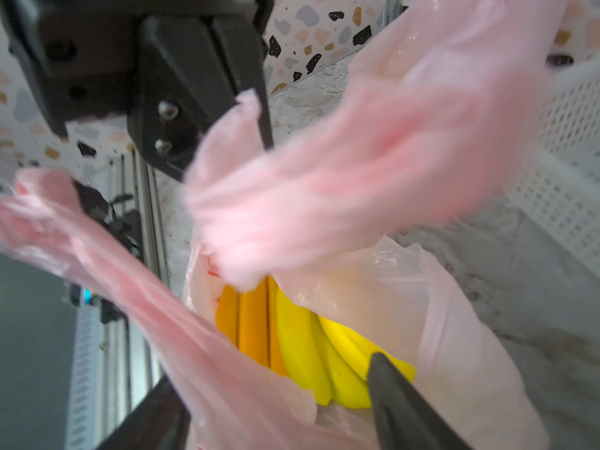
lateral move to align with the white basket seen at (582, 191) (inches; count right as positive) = +9.7
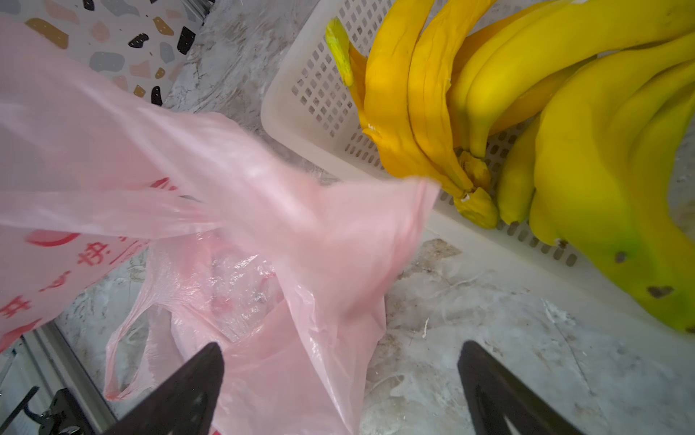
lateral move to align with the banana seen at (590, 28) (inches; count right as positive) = +6.3
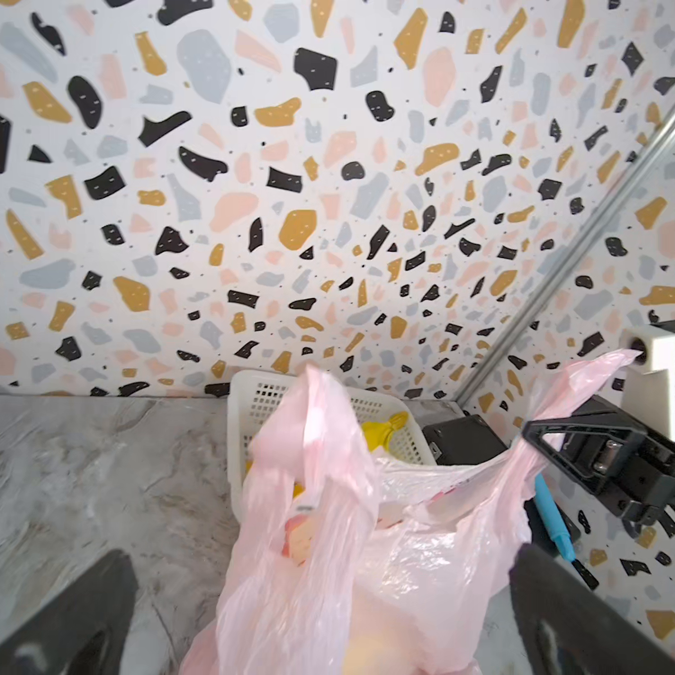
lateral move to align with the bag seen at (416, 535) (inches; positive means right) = +3.0
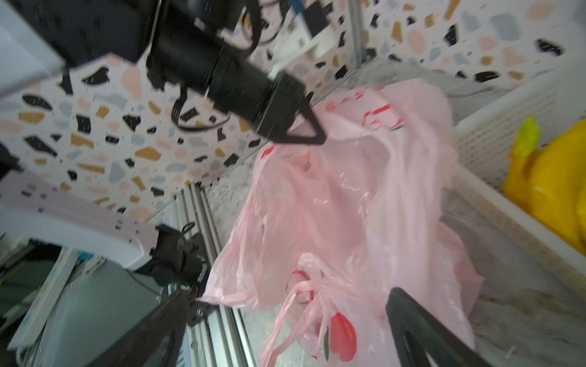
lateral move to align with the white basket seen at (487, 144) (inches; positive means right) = +12.7
